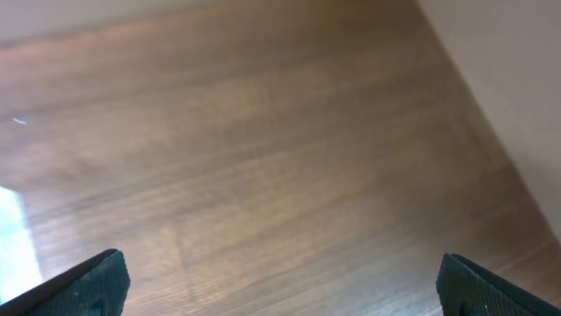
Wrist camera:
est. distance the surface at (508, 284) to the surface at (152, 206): 0.371 m
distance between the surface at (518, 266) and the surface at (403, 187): 0.195 m
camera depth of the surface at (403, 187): 0.445 m
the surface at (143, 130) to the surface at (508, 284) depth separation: 0.332 m
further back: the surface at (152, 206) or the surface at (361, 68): the surface at (361, 68)
